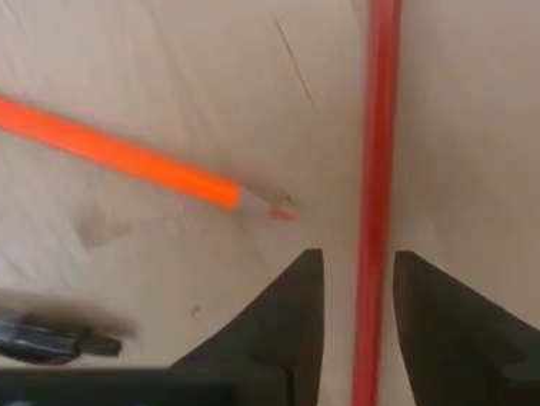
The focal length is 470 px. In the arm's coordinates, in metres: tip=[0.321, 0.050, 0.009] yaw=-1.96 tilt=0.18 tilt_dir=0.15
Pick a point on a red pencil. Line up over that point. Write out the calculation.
Red pencil: pixel (376, 157)
Going straight down, the gripper lands at: (365, 251)
Offset right in the picture ≈ 0.002 m
Offset up in the picture ≈ 0.026 m
Picture right, in the arm's axes = (cos(yaw), sin(yaw)) = (cos(-1.96), sin(-1.96)) = (-0.379, -0.925)
Picture up, in the arm's axes = (-sin(yaw), cos(yaw)) = (0.925, -0.379)
Move = offset right * picture right + offset up * picture up = 0.002 * (-0.379, -0.925) + 0.026 * (0.925, -0.379) = (0.023, -0.012) m
New position = tip + move = (0.321, 0.050) + (0.023, -0.012) = (0.344, 0.038) m
Length of the move = sqrt(0.023^2 + (-0.012)^2) = 0.026 m
Lined up already (within 0.02 m)? 0.026 >= 0.02, so no
